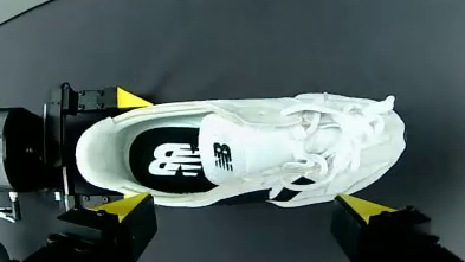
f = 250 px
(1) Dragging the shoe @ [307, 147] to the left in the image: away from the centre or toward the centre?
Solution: toward the centre
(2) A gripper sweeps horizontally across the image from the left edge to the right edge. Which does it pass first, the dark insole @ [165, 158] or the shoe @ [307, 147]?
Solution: the dark insole
